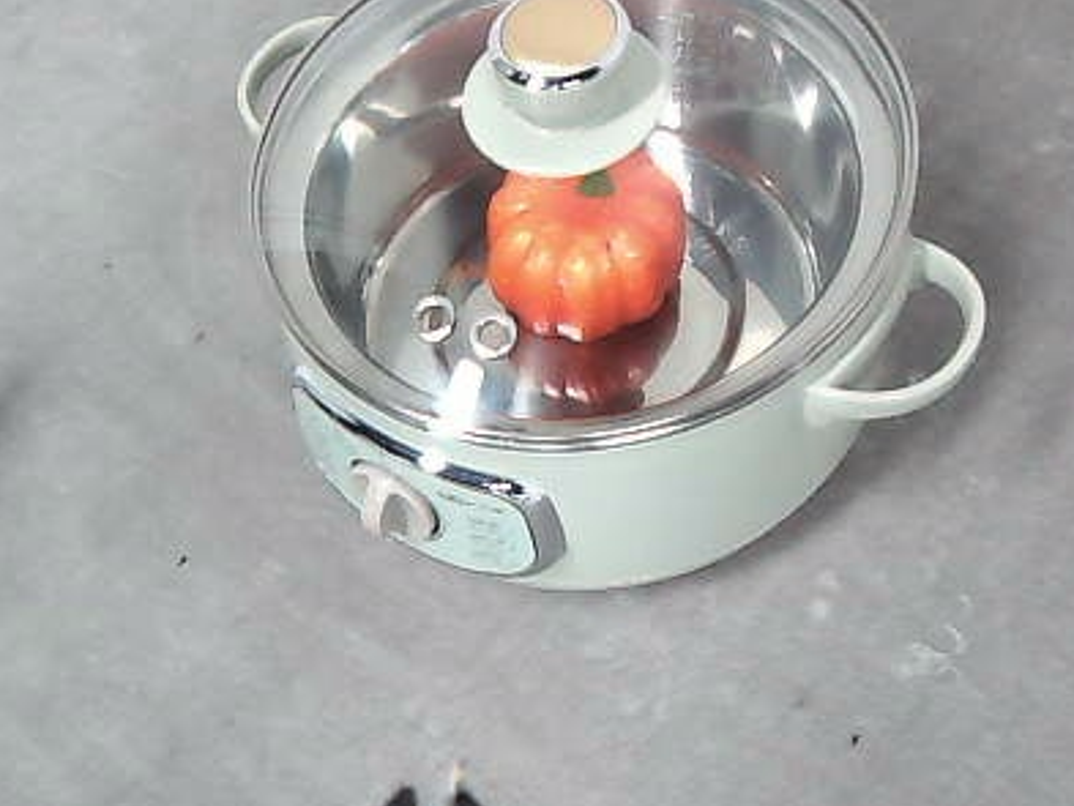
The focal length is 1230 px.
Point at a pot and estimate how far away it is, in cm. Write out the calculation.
Location: (605, 490)
Endpoints: (291, 357), (916, 135)
Span in the image = sqrt((916 - 291)^2 + (357 - 135)^2) = 663 px
Actual span ≈ 23.2 cm
Distance = focal length * actual span / span in the image = 1230 * 23.2 / 663 = 43.0 cm
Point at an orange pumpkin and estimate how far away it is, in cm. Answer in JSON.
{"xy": [588, 241], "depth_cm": 46.7}
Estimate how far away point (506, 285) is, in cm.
49.4
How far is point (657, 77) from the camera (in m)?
0.416
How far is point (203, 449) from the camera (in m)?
0.588
